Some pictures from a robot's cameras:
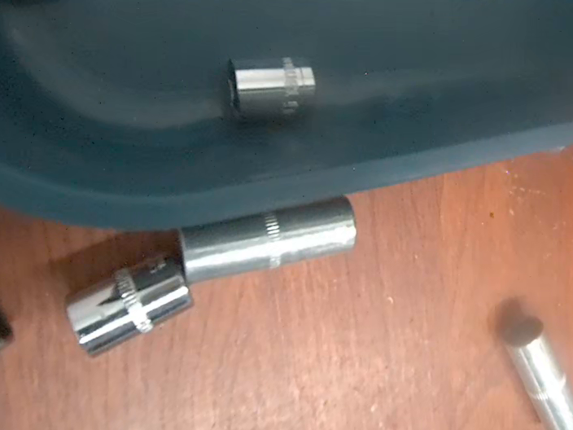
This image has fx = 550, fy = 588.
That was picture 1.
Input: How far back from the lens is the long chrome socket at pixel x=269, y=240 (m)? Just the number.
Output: 0.165
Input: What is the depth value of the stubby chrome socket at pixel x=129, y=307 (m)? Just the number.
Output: 0.160
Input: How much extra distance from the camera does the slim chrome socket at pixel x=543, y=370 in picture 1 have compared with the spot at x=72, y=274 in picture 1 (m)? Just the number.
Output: 0.027
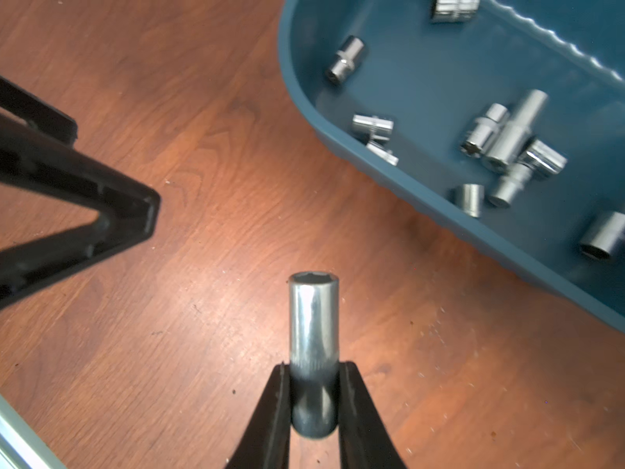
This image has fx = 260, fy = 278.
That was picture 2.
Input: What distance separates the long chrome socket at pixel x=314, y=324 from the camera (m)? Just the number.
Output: 0.081
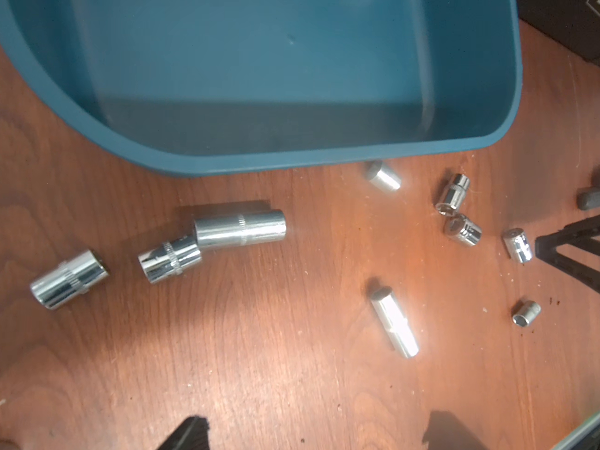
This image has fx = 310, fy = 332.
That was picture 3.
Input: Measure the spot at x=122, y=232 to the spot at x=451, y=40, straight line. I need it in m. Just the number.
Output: 0.242
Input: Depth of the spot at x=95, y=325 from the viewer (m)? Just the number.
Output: 0.152
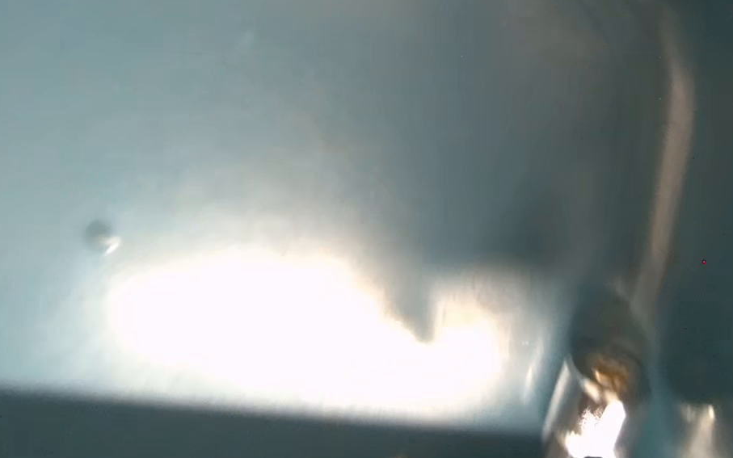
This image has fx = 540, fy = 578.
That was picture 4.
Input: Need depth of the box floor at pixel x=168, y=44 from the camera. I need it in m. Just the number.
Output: 0.106
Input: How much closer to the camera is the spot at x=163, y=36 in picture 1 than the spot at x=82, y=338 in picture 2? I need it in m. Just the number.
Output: 0.035
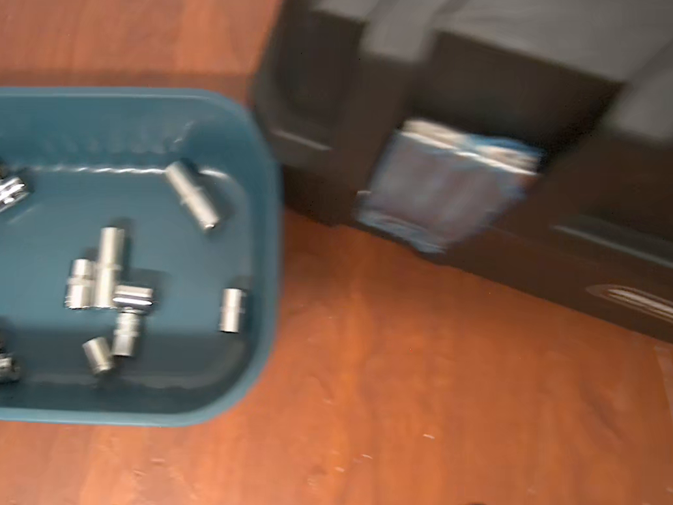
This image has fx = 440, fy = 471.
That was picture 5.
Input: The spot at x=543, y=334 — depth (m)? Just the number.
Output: 0.299
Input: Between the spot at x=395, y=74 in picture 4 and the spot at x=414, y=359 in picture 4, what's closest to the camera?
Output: spot at x=395, y=74 in picture 4
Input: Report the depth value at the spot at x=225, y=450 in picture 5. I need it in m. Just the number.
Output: 0.249
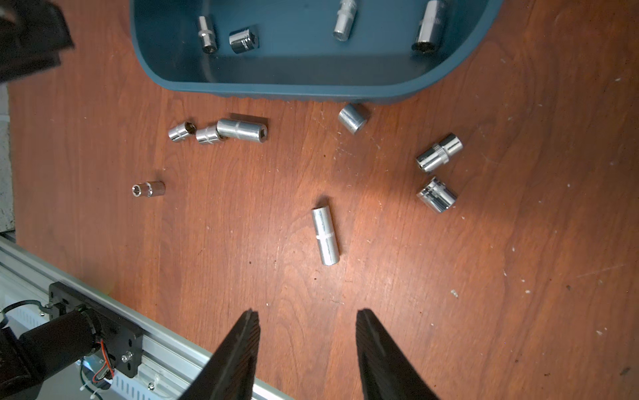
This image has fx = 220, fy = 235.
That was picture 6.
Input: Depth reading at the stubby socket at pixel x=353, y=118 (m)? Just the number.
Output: 0.176
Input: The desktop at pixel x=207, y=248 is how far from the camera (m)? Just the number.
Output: 0.253
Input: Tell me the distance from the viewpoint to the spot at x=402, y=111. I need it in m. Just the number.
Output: 0.176
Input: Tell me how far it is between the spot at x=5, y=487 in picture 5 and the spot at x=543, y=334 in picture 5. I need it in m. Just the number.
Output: 0.341
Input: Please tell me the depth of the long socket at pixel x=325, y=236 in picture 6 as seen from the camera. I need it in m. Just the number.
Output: 0.193
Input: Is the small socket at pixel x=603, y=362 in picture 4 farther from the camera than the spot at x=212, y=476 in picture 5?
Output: no
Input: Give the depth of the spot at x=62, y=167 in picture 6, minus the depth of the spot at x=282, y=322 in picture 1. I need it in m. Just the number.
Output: 0.134
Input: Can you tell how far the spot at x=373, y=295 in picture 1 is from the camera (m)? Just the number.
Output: 0.194
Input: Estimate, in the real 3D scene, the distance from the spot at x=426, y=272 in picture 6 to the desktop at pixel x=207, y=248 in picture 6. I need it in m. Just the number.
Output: 0.223
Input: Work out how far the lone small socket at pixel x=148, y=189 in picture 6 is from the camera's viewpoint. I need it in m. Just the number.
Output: 0.249
